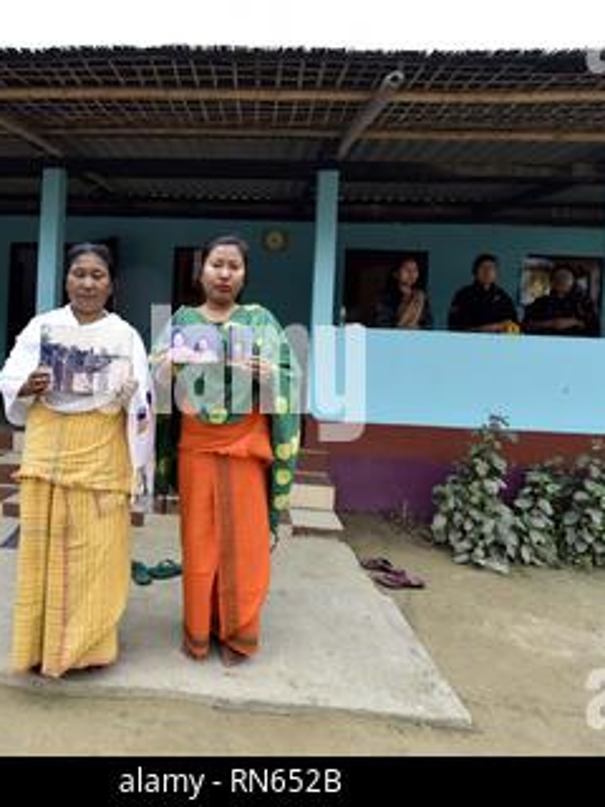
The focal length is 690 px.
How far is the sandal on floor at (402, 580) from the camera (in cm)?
385.2
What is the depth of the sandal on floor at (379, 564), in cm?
405.5
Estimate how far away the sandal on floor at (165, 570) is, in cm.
348.2
